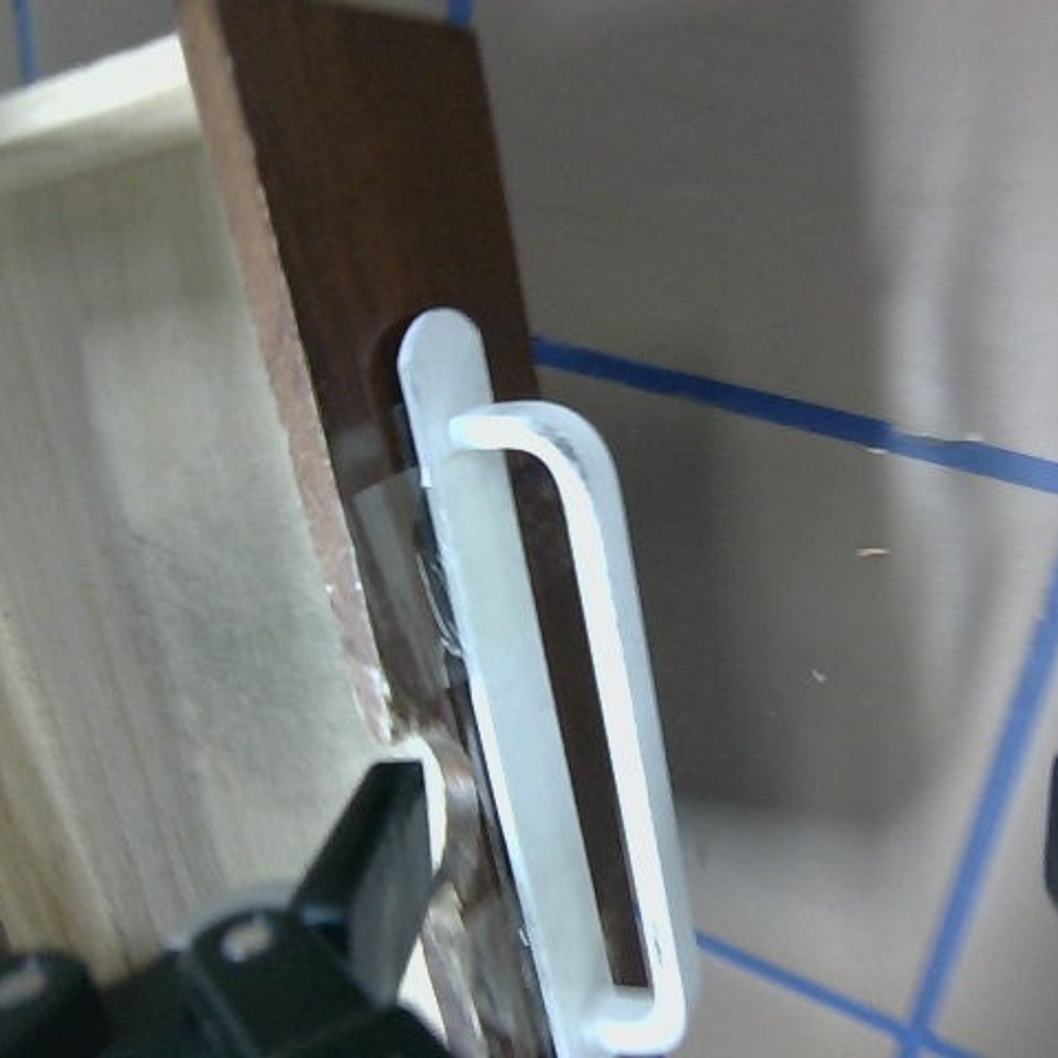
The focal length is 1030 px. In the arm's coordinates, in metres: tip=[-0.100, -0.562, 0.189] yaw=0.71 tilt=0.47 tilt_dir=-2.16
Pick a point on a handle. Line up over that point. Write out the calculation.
Handle: pixel (602, 1019)
Going straight down, the gripper lands at: (978, 471)
Offset right in the image ≈ -0.051 m
Offset up in the image ≈ -0.105 m
Image right, in the arm's axes = (cos(yaw), sin(yaw)) = (cos(0.71), sin(0.71)) = (0.758, 0.652)
Image up, in the arm's axes = (-sin(yaw), cos(yaw)) = (-0.652, 0.758)
Move = offset right * image right + offset up * image up = -0.051 * (0.758, 0.652) + (-0.105) * (-0.652, 0.758) = (0.030, -0.113) m
Goal = tip + move = (-0.100, -0.562) + (0.030, -0.113) = (-0.070, -0.675) m
Length of the move = sqrt(0.030^2 + (-0.113)^2) = 0.117 m
Lined up before the move (within 0.02 m)? 0.117 >= 0.02, so no
